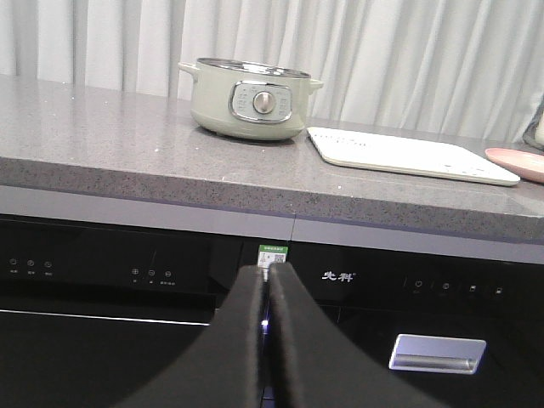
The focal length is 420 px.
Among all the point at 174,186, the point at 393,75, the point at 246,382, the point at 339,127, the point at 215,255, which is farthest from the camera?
the point at 393,75

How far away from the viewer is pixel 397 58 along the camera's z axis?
1.192 meters

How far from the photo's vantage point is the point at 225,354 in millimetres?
74

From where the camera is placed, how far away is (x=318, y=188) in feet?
2.062

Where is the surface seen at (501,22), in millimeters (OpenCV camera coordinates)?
(664, -454, 1175)

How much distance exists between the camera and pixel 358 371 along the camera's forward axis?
6.8 centimetres

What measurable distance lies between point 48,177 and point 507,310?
0.759 metres

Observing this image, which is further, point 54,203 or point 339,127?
point 339,127

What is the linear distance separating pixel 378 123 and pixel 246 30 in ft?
1.533

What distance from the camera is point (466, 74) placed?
3.928 feet

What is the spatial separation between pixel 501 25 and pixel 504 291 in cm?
82.1

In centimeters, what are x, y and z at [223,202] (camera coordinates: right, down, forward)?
(-5.7, 2.5, 60.7)

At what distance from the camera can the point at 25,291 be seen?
64.2 cm

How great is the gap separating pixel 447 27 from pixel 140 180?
3.242ft

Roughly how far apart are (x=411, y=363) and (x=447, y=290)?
0.155 m

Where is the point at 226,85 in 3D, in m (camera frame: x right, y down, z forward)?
(-0.066, -0.184, 0.772)

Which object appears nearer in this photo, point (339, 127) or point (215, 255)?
point (215, 255)

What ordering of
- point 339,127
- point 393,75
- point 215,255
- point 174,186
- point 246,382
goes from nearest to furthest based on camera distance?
point 246,382 → point 174,186 → point 215,255 → point 339,127 → point 393,75

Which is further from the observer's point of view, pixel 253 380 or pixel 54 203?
pixel 54 203

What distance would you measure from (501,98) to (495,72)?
0.248ft

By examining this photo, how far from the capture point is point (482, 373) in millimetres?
767

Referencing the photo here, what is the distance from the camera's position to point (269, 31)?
3.799 feet

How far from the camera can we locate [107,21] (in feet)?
3.647
